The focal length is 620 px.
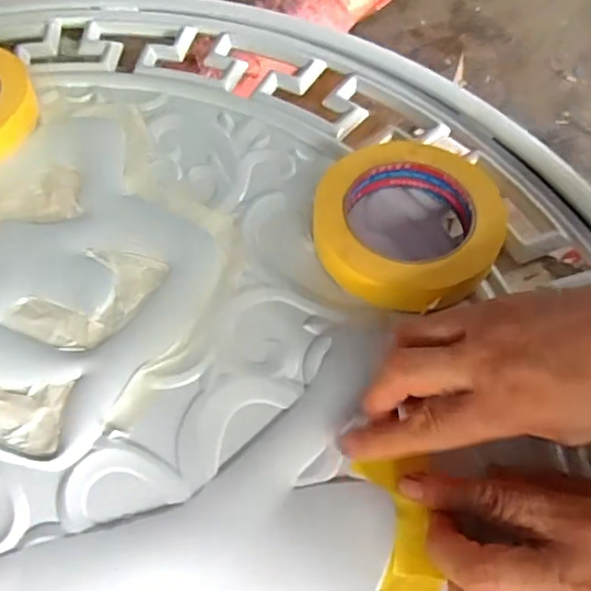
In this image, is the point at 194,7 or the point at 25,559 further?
the point at 194,7

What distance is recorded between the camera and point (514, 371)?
0.284m

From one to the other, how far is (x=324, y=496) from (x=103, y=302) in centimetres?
17.5

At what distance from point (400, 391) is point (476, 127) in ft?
0.814

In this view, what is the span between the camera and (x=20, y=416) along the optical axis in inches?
13.29

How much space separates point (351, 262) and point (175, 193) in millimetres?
141

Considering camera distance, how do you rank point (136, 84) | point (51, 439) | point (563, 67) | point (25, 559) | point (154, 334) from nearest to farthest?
point (25, 559)
point (51, 439)
point (154, 334)
point (136, 84)
point (563, 67)

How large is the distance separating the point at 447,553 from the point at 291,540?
0.243 feet

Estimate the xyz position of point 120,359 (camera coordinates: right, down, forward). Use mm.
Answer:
(-101, 37, 355)

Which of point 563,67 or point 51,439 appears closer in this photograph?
point 51,439

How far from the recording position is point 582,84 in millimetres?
1935

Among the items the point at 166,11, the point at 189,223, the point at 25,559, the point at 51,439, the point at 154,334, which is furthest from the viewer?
the point at 166,11

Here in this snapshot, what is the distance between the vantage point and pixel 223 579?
0.296 metres

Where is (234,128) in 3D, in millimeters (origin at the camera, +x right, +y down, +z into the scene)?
(-46, -125, 459)

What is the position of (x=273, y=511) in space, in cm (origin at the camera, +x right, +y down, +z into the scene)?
(-1.2, 10.7, 31.1)

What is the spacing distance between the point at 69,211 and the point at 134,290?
0.081 metres

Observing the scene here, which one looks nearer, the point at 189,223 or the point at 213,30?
the point at 189,223

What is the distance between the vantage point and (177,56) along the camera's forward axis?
50.6cm

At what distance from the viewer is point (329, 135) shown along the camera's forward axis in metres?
0.461

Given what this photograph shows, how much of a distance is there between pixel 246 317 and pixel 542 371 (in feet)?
0.547

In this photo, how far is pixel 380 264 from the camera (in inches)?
14.25

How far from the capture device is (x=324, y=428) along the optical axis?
333 millimetres

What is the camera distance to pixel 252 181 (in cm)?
43.0
